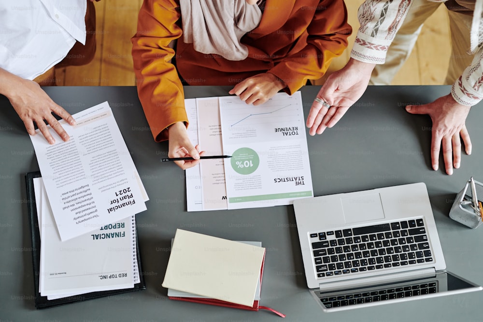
Report the point-to-point distance between the document with paragraphs of text at (89, 174) and the black folder at (36, 257).
[A] 0.23 m
[B] 0.10 m
Answer: A
The cream notebook at (214, 268) width?
[A] 0.08 m
[B] 0.14 m
Answer: B
Let me check the distance from the laptop keyboard at (371, 248) to the cream notebook at (214, 268).
[A] 0.38 m
[B] 3.90 m
[C] 1.79 m
[D] 0.82 m
Answer: A
For my lab report, what is the width of the black folder at (36, 257)?
[A] 0.27 m
[B] 0.60 m
[C] 1.32 m
[D] 0.12 m
Answer: A
I need the width of the document with paragraphs of text at (89, 174).
[A] 0.23 m
[B] 0.12 m
Answer: A
Say the depth of the black pencil at (191, 159).
[A] 0.50 m
[B] 1.25 m
[C] 0.79 m
[D] 1.99 m
Answer: B
I need the length of the laptop keyboard at (371, 248).
[A] 1.28 m
[B] 0.13 m
[C] 0.59 m
[D] 0.28 m
Answer: D
Say the depth of the laptop keyboard at (371, 248).
[A] 1.20 m
[B] 2.17 m
[C] 3.91 m
Answer: A
